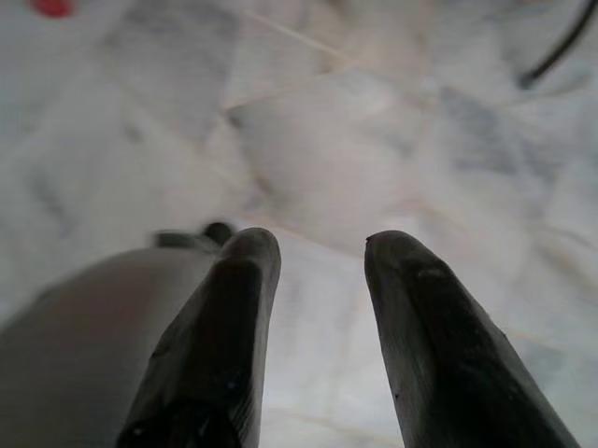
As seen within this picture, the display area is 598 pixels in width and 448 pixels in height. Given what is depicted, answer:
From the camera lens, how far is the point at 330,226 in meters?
0.628

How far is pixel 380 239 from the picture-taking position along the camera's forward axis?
0.091m

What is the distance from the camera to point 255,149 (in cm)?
61.6

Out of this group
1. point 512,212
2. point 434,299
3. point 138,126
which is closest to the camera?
point 434,299

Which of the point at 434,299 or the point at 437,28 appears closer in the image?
the point at 434,299

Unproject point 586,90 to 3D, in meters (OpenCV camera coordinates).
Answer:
(0.604, -0.272, 0.780)

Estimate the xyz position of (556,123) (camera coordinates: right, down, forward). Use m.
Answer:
(0.533, -0.199, 0.767)

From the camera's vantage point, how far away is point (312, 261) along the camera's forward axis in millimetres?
626

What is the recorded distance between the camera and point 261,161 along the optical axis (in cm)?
61.7

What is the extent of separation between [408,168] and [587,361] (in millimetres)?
577

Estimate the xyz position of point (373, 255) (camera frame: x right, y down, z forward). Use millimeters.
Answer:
(18, 8, 89)

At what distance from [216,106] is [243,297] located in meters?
0.596

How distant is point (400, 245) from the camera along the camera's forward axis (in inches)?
3.26

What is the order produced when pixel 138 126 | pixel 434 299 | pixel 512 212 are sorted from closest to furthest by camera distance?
pixel 434 299
pixel 138 126
pixel 512 212

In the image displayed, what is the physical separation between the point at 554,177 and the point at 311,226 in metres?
0.530

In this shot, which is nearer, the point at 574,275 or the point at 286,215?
the point at 286,215

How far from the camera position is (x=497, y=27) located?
0.786m

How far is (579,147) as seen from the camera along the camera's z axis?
76.9cm

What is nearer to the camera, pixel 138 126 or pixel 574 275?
pixel 138 126

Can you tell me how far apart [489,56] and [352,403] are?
2.408 ft

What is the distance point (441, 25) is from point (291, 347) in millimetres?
701

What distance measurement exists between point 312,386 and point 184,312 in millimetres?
627

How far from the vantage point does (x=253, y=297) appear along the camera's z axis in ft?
0.208
